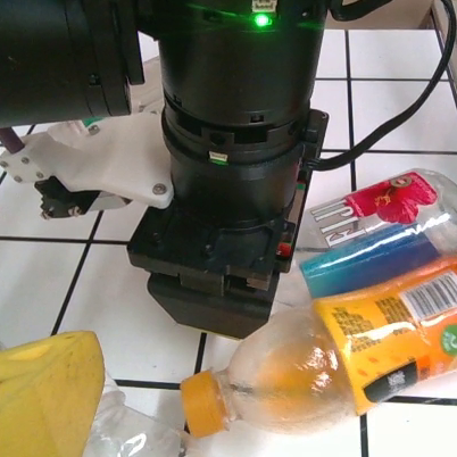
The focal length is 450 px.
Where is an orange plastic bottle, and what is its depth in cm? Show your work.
Location: (333, 358)
Edges: (348, 293), (387, 398)
Size in pixels = √((387 - 348)² + (398 - 293)²) = 112 px
Actual size ≈ 5.4 cm
Distance = focal length · actual size / size in pixels = 450 · 5.4 / 112 = 21.7 cm
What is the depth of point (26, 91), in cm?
12.3
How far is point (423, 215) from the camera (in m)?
0.276
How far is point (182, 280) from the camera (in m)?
0.189
